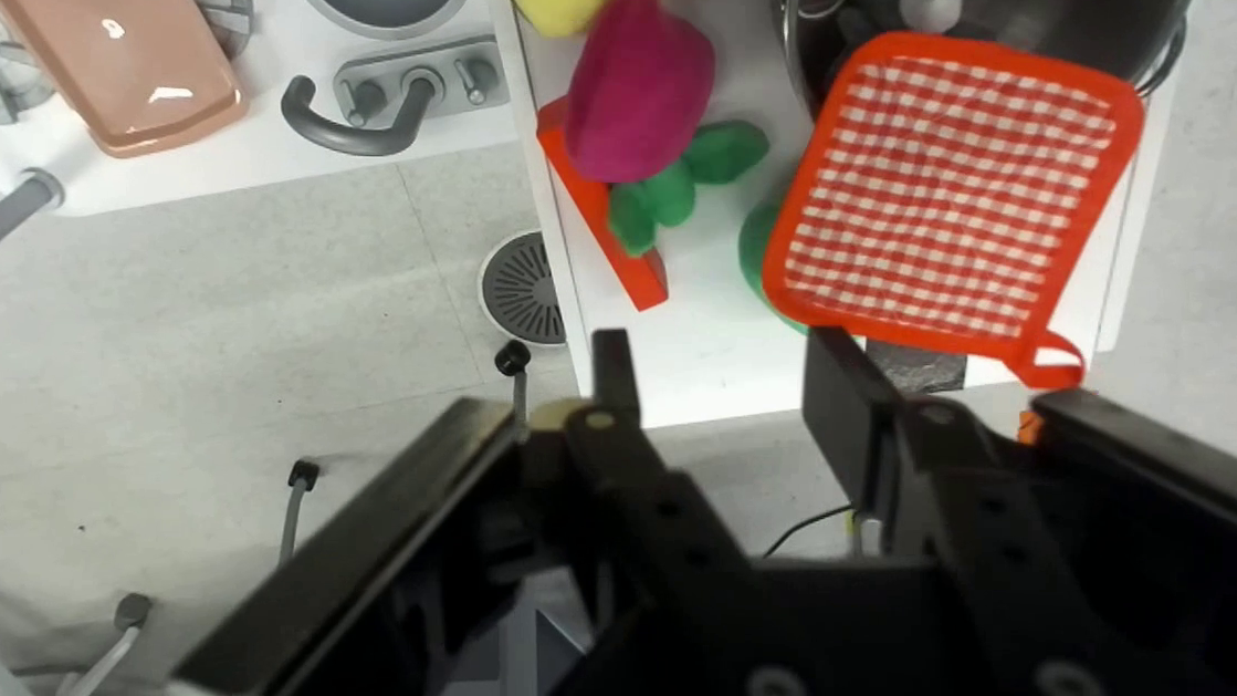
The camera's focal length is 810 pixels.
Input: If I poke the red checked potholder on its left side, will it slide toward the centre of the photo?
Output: no
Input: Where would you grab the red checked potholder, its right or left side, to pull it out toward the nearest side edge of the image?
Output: right
